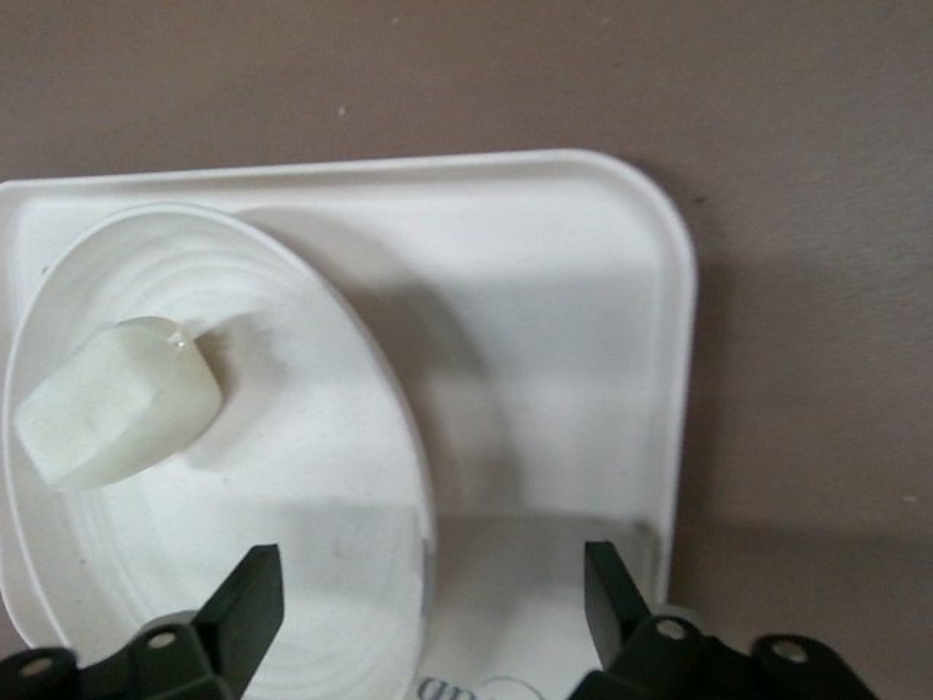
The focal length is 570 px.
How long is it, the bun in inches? 2.4 inches
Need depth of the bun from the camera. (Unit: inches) 6.6 inches
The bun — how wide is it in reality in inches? 1.7 inches
